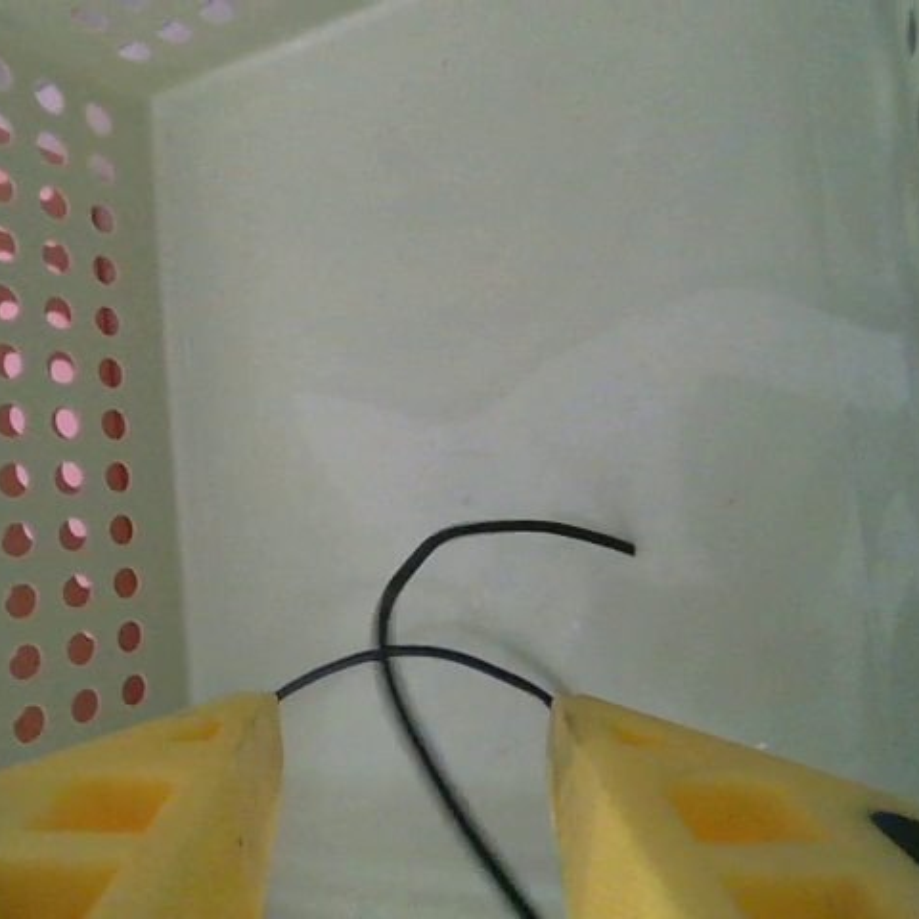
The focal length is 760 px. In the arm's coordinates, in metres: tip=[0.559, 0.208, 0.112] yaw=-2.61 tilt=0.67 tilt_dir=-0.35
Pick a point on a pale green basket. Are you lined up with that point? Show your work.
Pale green basket: pixel (25, 441)
Spot straight below the gripper: (583, 619)
Offset right in the picture ≈ -0.129 m
Offset up in the picture ≈ 0.041 m
Picture right, in the arm's axes = (cos(yaw), sin(yaw)) = (cos(-2.61), sin(-2.61)) = (-0.862, -0.507)
Picture up, in the arm's axes = (-sin(yaw), cos(yaw)) = (0.507, -0.862)
Move = offset right × picture right + offset up × picture up = -0.129 × (-0.862, -0.507) + 0.041 × (0.507, -0.862) = (0.132, 0.030) m
New position = tip + move = (0.559, 0.208) + (0.132, 0.030) = (0.691, 0.238) m
Length of the move = √(0.132² + 0.030²) = 0.135 m
Lined up (within 0.02 m)? 0.135 ≥ 0.02, so no
